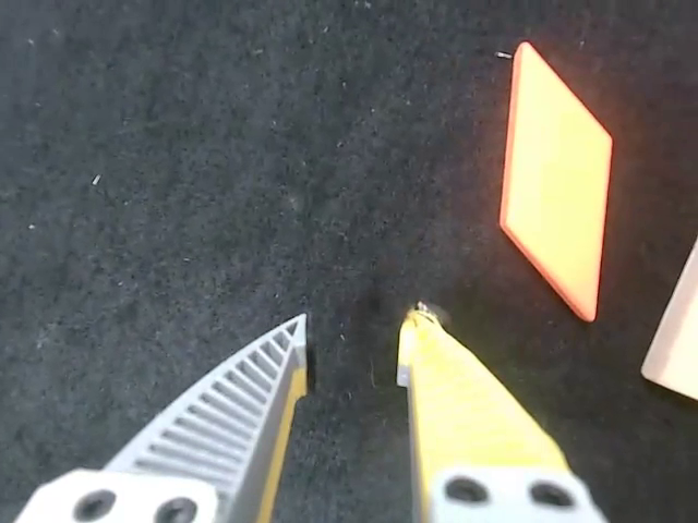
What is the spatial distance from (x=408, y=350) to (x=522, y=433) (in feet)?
0.112

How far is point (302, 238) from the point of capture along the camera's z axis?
0.461 ft

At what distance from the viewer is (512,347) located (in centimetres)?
13.7

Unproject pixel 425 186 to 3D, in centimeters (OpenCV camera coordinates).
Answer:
(2.4, -1.9, 13.7)

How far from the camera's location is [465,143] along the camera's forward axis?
136 mm

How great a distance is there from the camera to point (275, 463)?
0.321 ft

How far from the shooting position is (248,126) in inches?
5.53

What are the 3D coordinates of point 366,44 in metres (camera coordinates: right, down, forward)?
(0.008, -0.058, 0.137)

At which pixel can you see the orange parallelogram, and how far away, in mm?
(555, 180), 128 mm

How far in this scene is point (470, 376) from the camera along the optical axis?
0.102 m

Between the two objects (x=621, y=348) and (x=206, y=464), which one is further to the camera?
(x=621, y=348)

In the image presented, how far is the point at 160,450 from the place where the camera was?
8.3 cm

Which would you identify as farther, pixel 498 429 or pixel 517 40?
pixel 517 40

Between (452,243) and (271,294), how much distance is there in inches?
2.08

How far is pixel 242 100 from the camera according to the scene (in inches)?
5.53

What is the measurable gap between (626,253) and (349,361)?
0.081m

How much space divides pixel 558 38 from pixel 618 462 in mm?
116
